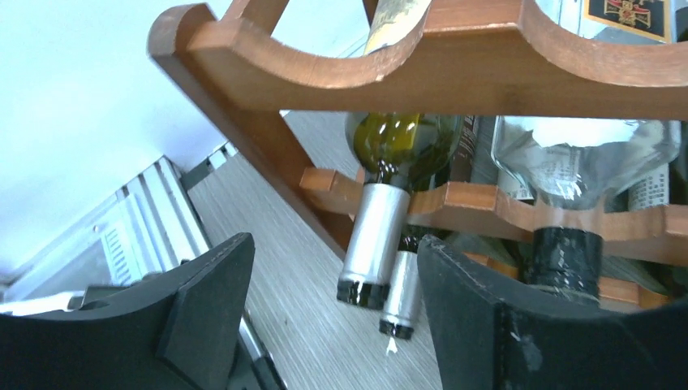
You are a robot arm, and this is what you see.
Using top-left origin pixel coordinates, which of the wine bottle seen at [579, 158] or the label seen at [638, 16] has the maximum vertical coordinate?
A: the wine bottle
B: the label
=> A
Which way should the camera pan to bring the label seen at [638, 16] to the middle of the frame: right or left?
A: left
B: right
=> B
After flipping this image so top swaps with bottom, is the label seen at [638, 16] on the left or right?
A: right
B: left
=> A
